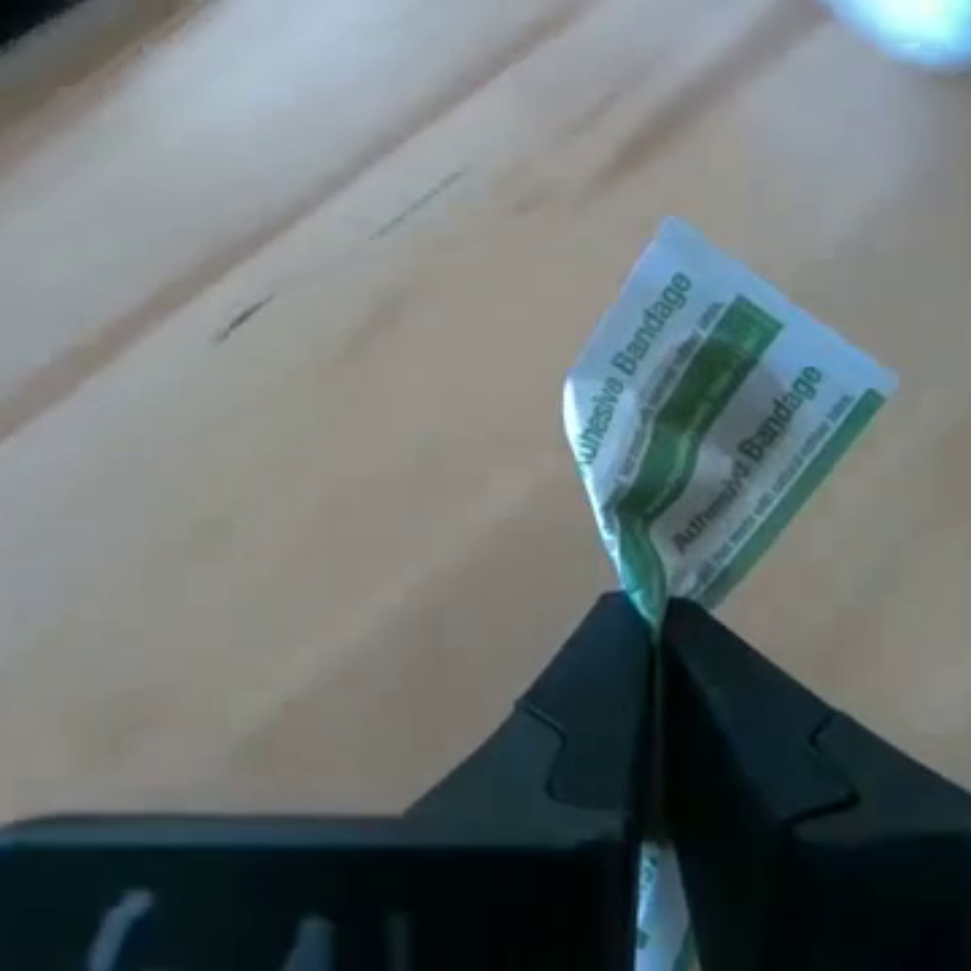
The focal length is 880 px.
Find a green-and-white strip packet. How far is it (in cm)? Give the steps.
Location: (721, 395)
Opposite edges: (581, 360), (793, 513)
Span in pixels = √((793 - 581)² + (513 - 360)²) = 261 px
True span ≈ 3.2 cm
Depth = focal length × true span / span in pixels = 880 × 3.2 / 261 = 10.8 cm
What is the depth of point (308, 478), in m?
0.178
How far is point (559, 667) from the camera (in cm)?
8.3
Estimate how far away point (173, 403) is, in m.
0.184
